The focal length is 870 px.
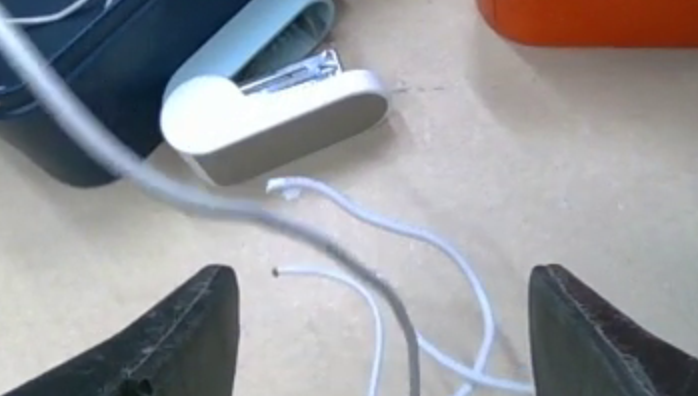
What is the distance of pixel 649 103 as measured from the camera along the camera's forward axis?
0.261 m

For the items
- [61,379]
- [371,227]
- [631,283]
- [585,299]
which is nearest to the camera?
[61,379]

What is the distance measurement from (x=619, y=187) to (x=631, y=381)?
0.171 metres

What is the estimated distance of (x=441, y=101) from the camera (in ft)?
0.899

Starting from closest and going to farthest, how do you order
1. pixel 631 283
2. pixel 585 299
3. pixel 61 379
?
pixel 61 379
pixel 585 299
pixel 631 283

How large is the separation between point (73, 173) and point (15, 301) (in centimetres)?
4.4

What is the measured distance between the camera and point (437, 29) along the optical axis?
0.931 feet

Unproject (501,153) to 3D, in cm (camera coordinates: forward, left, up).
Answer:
(26.4, -4.7, 1.4)

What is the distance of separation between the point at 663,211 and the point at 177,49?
0.495 ft

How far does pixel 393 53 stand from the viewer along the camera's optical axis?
0.283 meters

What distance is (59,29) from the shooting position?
307 mm

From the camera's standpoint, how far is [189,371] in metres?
0.112

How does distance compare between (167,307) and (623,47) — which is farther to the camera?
(623,47)

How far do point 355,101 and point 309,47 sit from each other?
1.44 inches

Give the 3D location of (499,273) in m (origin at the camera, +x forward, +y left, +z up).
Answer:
(0.251, -0.044, -0.022)

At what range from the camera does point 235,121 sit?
254 millimetres

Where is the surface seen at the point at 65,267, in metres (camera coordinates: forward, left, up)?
(0.278, 0.089, -0.022)

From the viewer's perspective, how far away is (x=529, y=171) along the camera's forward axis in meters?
0.260

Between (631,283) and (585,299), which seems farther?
(631,283)

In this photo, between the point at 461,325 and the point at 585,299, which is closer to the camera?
the point at 585,299

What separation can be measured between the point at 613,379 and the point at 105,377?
0.180ft

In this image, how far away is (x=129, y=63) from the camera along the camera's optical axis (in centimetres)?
25.1
